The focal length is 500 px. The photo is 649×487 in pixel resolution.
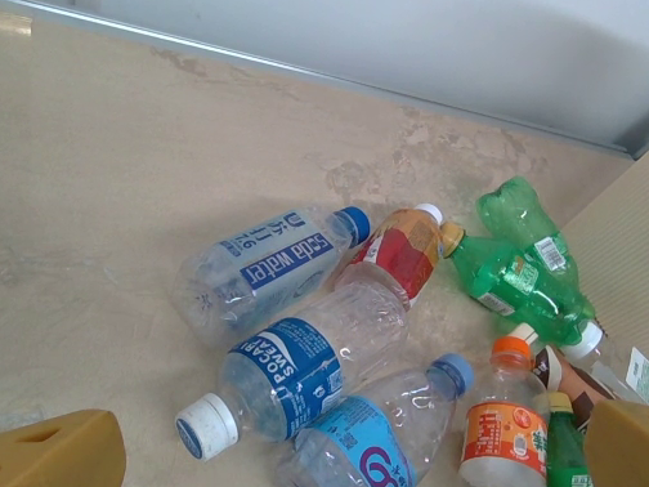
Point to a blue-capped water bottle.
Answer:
(262, 275)

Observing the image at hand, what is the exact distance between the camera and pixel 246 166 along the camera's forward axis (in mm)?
447

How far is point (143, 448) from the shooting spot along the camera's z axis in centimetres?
28.9

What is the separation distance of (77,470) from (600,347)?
48.7 cm

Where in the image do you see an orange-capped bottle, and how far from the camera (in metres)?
(504, 432), 0.335 metres

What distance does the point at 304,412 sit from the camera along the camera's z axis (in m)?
0.286

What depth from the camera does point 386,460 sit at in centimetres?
29.1

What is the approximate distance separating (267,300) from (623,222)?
402mm

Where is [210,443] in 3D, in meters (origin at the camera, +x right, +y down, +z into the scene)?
(-0.059, 0.105, 0.264)

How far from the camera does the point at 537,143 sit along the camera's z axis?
2.376 ft

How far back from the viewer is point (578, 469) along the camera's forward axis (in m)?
0.341

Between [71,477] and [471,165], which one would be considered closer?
[71,477]

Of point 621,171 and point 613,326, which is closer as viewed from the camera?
point 613,326

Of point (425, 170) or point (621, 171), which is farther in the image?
point (621, 171)

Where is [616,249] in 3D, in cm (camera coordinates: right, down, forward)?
(30.9, 0.6, 51.6)

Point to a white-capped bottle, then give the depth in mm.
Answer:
(280, 381), 277 mm

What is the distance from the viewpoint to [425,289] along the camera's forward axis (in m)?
0.457

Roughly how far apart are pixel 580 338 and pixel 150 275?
1.218ft

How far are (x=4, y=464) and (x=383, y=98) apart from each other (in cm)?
58.6

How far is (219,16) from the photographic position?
590 millimetres
